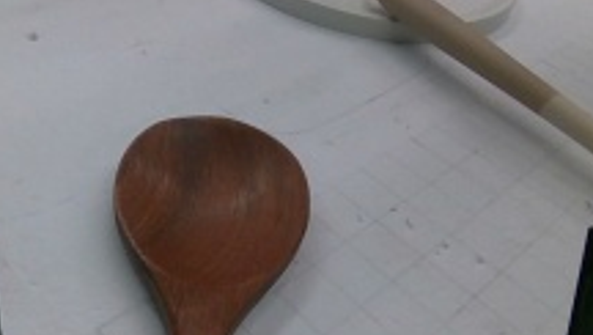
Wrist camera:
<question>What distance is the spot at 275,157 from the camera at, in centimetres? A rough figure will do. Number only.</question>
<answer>25</answer>
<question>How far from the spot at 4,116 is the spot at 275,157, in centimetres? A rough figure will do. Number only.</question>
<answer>12</answer>
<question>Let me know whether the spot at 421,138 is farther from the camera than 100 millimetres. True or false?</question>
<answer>true</answer>
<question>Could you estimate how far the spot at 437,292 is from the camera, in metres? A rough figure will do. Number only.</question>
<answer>0.23</answer>
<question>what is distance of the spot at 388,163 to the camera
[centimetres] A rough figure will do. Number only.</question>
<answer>28</answer>
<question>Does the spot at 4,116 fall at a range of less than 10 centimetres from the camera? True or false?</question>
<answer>false</answer>
